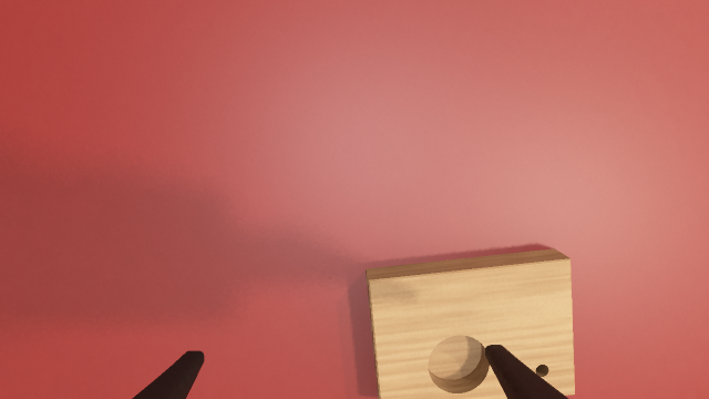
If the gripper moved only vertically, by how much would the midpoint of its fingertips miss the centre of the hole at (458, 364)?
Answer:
4 cm
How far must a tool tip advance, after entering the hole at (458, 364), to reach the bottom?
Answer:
1 cm
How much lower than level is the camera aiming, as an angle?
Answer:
80°
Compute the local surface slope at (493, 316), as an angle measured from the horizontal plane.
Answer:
0°
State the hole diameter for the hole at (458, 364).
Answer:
2 cm
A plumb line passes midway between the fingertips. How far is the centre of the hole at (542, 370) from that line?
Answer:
7 cm
